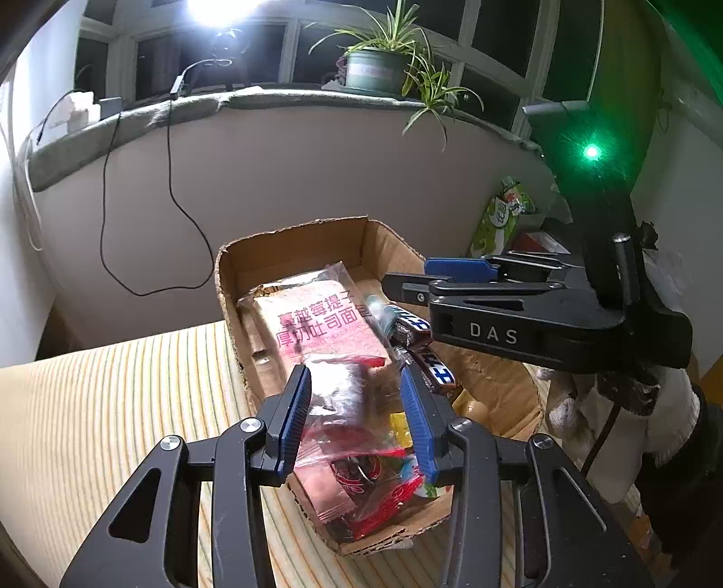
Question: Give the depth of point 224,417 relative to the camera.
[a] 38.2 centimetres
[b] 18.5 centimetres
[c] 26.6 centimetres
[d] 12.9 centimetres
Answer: b

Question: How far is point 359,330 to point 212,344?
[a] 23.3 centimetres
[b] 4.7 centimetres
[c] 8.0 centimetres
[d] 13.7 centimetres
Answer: d

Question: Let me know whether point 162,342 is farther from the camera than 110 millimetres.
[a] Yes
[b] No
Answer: a

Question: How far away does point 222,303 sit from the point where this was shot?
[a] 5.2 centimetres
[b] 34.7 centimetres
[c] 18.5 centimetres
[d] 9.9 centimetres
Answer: c

